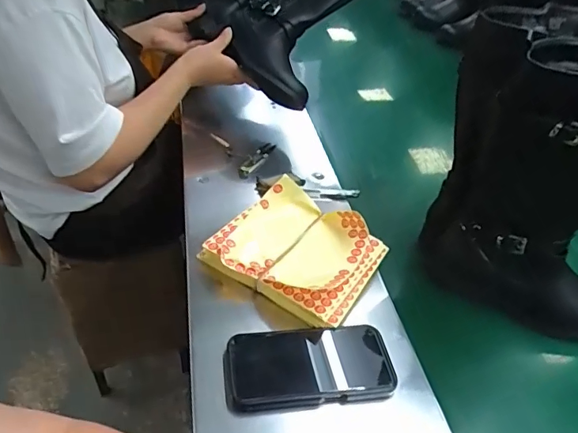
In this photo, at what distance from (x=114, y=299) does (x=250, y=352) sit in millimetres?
672

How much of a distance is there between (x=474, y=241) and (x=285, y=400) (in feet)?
0.97

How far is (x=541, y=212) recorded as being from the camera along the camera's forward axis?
0.51 meters

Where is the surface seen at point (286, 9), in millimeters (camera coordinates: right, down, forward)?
(-5, -392, 882)

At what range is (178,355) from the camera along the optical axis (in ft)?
3.96

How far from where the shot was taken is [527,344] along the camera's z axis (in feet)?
1.95

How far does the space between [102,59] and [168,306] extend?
25.39 inches

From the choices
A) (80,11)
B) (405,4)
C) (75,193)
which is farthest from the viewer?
(405,4)

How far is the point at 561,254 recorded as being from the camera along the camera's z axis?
53.0 cm

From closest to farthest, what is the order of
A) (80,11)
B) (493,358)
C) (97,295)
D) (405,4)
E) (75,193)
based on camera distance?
(80,11)
(493,358)
(75,193)
(97,295)
(405,4)

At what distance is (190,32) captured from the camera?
0.91 metres

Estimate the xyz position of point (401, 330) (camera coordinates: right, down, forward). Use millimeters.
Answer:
(200, 204, 836)

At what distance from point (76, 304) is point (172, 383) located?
0.37m

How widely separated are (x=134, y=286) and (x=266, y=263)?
0.58 metres

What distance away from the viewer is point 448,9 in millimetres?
1480

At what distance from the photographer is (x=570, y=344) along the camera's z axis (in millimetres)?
591

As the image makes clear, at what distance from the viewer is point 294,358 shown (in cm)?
47.3

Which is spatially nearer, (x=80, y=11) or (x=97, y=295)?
(x=80, y=11)

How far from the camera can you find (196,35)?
2.979 ft

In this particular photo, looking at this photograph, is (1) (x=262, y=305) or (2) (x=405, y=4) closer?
(1) (x=262, y=305)

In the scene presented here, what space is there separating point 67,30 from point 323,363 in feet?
1.62

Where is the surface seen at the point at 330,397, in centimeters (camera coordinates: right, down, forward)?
(4.0, 17.6, 45.4)

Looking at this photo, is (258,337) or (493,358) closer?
(258,337)
